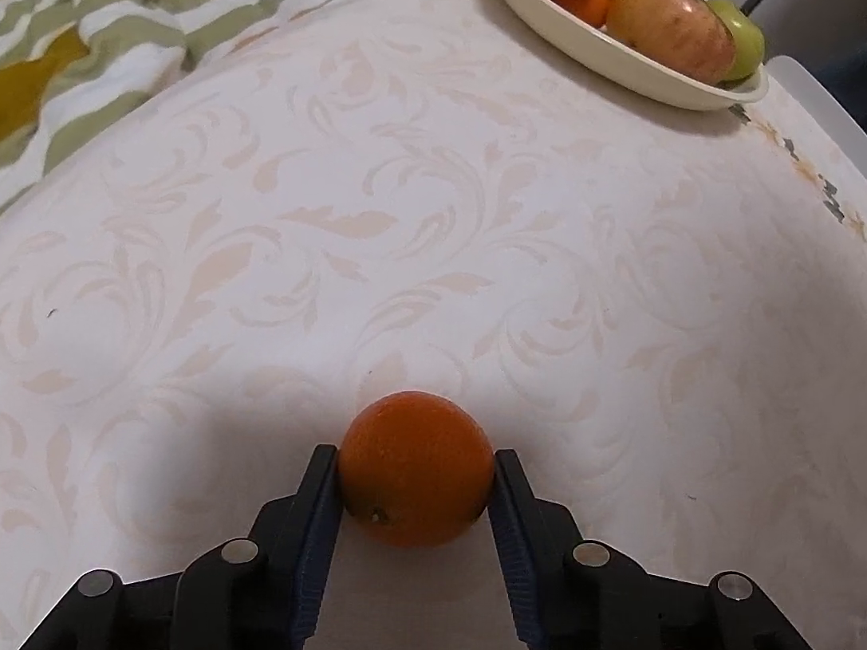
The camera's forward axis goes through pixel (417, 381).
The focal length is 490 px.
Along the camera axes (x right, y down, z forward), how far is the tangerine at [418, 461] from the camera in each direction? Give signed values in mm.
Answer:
(0, 25, 97)
